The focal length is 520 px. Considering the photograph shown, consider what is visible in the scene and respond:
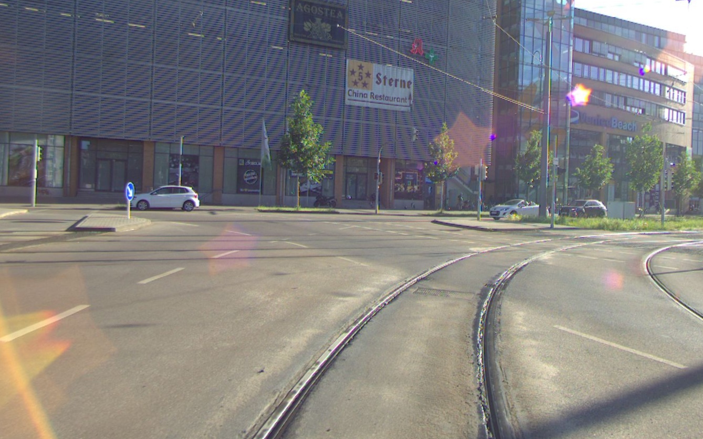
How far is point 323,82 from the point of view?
45.6m

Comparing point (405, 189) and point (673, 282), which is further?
point (405, 189)

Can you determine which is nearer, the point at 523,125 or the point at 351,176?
the point at 351,176

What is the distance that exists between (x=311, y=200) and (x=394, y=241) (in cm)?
3252

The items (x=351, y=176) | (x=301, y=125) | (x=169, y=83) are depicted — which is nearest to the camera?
(x=301, y=125)

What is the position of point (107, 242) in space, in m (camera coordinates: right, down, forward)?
(-4.98, 0.44, 10.88)

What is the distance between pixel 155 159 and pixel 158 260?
35588 mm

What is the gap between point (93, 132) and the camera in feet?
136

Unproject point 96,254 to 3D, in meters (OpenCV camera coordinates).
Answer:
(-4.37, 0.56, 9.14)

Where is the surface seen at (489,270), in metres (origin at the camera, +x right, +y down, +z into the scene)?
(2.60, 0.91, 9.69)

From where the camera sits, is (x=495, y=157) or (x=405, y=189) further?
(x=495, y=157)

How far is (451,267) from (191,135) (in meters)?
35.9

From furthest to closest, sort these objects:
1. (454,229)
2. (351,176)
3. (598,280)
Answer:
1. (351,176)
2. (454,229)
3. (598,280)

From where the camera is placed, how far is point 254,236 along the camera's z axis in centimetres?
1327

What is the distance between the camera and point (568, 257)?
12.4 meters

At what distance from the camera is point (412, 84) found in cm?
4898

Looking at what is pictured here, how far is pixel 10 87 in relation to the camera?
1459 inches

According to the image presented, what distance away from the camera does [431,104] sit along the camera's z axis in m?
50.0

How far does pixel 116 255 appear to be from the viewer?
915 cm

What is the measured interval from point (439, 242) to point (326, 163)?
33091 millimetres

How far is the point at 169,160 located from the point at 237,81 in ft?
27.2

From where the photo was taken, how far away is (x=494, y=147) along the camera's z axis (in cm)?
6058

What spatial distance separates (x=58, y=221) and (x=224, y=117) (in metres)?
29.2
